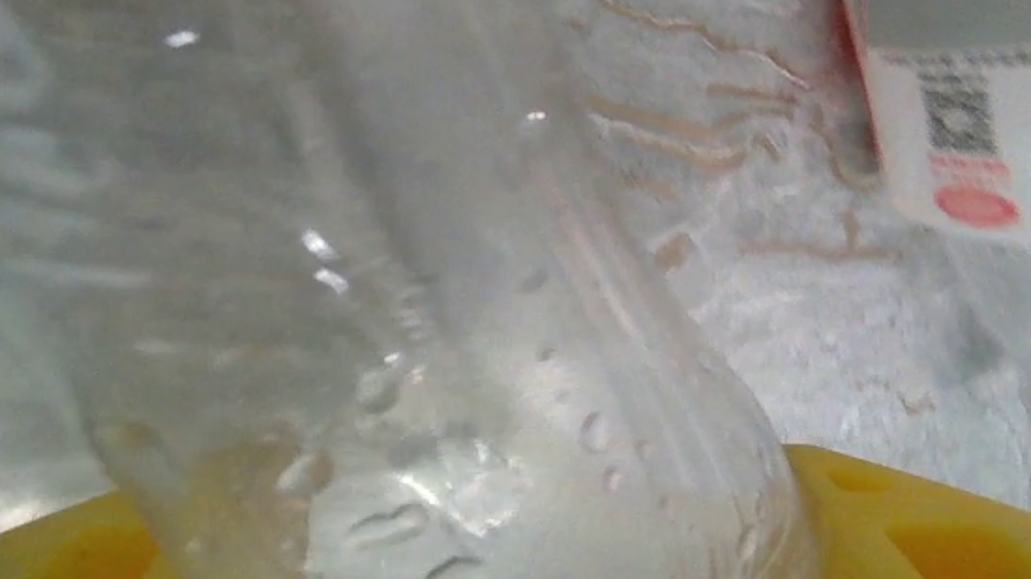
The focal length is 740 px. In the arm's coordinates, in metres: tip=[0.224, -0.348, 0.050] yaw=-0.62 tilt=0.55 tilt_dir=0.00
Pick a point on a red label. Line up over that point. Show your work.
Red label: pixel (975, 207)
Going straight down, the gripper lands at: (531, 489)
Error right in the image ≈ 0.082 m
Error up in the image ≈ 0.031 m
Image right, in the arm's axes = (cos(yaw), sin(yaw)) = (cos(-0.62), sin(-0.62)) = (0.814, -0.581)
Image up, in the arm's axes = (-sin(yaw), cos(yaw)) = (0.581, 0.814)
Move = error right × image right + error up × image up = 0.082 × (0.814, -0.581) + 0.031 × (0.581, 0.814) = (0.085, -0.022) m
New position = tip + move = (0.224, -0.348) + (0.085, -0.022) = (0.309, -0.370) m
Distance to move = √(0.085² + (-0.022)²) = 0.088 m
Lined up before moving (within 0.02 m)? 0.088 ≥ 0.02, so no
